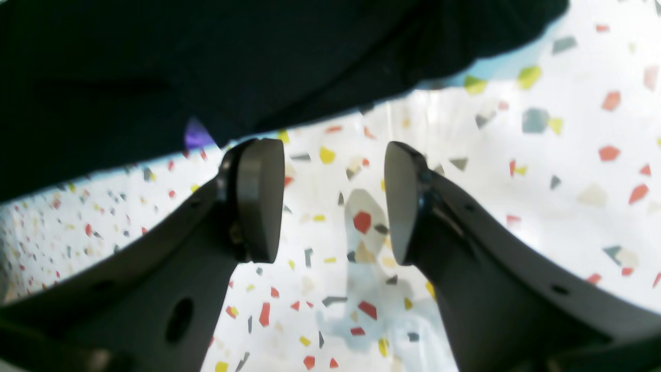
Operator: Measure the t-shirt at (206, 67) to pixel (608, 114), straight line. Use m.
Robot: 0.262m
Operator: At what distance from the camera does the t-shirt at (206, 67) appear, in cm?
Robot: 22.9cm
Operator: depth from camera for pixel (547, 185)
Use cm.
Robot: 14.9cm
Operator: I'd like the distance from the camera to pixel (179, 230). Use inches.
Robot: 2.8in
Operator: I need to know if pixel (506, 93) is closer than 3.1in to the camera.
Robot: nope
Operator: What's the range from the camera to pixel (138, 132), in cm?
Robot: 26.3cm
